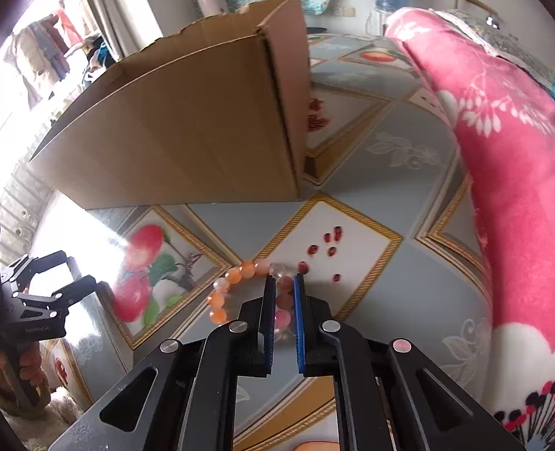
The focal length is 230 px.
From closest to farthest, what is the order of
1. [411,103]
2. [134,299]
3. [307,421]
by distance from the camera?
[307,421] → [134,299] → [411,103]

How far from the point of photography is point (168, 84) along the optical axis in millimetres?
74

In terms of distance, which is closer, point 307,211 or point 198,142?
point 198,142

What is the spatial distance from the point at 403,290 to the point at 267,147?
10.4 centimetres

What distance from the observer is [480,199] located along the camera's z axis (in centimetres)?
13.9

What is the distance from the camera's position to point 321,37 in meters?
0.323

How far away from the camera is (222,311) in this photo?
0.121 m

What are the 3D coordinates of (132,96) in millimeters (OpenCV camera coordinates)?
(-69, -60, 78)

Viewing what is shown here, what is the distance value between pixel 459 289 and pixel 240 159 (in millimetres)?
145

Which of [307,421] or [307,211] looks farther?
[307,211]

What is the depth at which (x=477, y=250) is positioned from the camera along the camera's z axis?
10.2cm

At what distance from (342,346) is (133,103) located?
136 millimetres

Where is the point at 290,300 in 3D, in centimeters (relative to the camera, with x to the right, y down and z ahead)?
(0.7, 4.1, 11.9)

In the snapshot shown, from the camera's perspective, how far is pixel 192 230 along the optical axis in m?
0.164

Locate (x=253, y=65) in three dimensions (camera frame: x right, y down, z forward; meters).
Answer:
(-0.010, -0.059, 0.068)

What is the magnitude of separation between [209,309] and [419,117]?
234mm

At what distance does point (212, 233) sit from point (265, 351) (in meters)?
0.105

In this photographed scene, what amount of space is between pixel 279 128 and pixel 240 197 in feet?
0.232

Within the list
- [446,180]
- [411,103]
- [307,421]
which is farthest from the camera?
[411,103]

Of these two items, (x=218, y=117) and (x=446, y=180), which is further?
(x=446, y=180)

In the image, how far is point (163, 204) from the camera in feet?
0.604

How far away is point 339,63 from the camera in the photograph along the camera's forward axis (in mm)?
243

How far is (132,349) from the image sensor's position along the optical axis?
0.129m
